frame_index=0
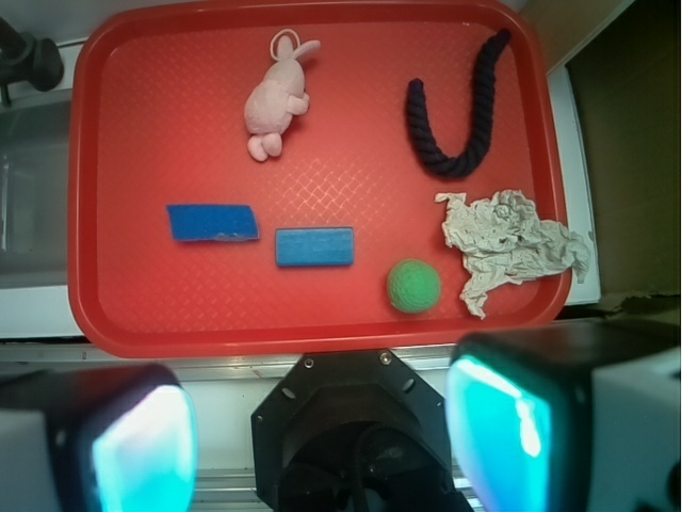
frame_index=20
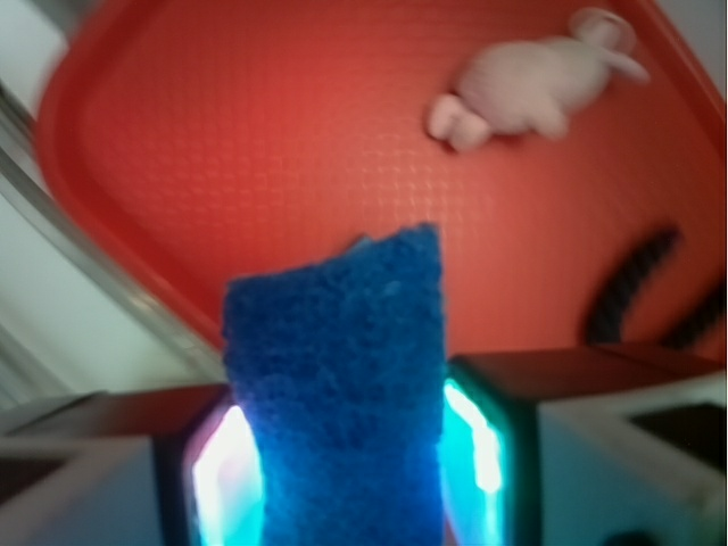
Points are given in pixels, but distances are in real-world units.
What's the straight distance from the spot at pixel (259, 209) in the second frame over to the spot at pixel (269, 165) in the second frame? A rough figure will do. ~2 cm.
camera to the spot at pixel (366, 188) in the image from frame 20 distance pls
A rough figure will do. ~19 cm.
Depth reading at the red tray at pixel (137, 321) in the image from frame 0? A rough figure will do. ~28 cm.
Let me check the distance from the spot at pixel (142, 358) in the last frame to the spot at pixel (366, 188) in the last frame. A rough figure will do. ~15 cm.
